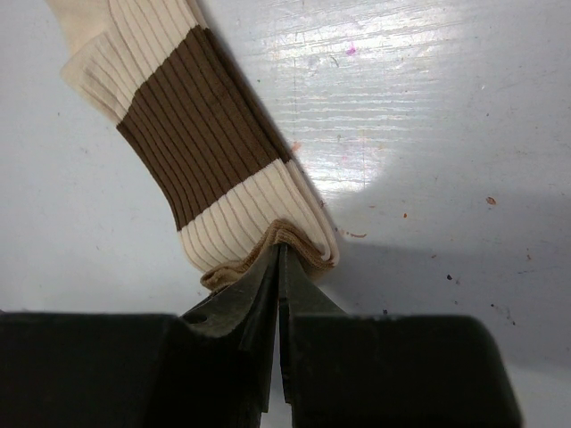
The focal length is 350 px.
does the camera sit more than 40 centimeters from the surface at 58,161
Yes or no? no
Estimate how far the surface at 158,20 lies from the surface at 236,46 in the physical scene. Looks like 4.2 centimeters.
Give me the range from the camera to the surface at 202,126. Close to 15.5 centimeters.
